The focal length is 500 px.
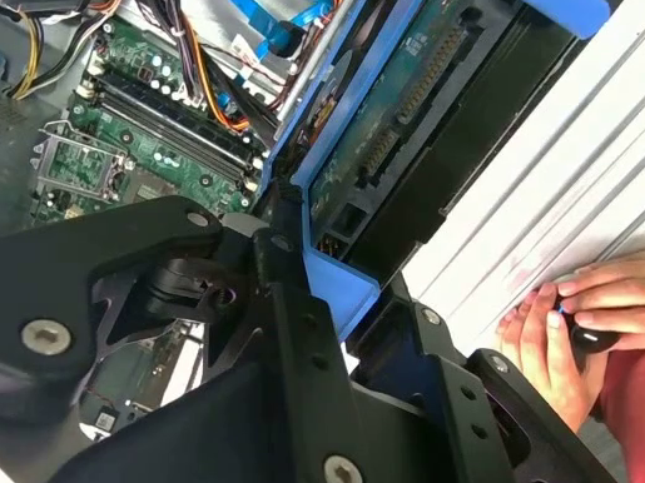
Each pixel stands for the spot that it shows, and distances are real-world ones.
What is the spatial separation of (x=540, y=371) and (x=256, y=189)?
31.5 centimetres

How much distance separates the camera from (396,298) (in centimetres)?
12.8

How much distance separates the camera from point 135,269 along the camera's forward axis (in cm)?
9.0

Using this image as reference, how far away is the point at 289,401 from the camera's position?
0.069m

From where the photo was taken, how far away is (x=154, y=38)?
38.3cm

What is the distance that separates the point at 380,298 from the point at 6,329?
0.088 metres

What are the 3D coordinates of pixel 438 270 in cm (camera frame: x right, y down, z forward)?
(11.3, 2.9, 49.2)

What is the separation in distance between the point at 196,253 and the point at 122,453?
5.3 cm

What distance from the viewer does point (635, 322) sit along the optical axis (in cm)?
42.8

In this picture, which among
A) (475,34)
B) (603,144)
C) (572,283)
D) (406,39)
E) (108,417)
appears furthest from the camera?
(572,283)

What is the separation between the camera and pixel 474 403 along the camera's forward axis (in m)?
0.090

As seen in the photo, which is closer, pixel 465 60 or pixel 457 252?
pixel 465 60

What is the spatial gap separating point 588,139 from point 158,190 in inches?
14.60

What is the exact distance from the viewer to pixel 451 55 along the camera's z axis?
0.358 feet

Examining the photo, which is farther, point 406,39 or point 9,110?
point 9,110

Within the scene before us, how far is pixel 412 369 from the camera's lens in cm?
10.6

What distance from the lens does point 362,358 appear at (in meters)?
0.131

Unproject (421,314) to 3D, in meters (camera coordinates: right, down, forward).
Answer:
(0.024, 0.018, 0.122)

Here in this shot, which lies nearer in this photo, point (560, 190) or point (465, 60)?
point (465, 60)

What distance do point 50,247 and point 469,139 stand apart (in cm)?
8.7

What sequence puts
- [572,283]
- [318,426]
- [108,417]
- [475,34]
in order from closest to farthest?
1. [318,426]
2. [475,34]
3. [108,417]
4. [572,283]

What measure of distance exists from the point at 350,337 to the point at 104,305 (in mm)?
66

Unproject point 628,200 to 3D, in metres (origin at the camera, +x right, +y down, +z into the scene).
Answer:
(0.272, -0.036, 0.456)
